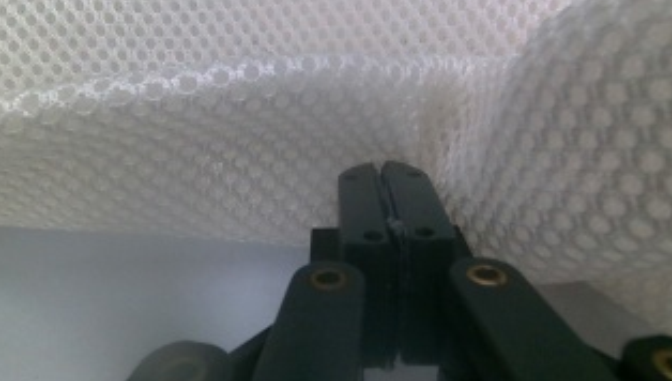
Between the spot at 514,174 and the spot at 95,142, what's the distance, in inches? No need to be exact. 3 inches
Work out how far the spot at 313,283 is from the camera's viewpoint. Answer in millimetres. 70 millimetres
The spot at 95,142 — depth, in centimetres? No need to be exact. 10 centimetres
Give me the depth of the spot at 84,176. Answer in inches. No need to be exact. 4 inches
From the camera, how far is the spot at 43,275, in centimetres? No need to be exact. 13 centimetres
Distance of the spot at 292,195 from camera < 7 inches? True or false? True
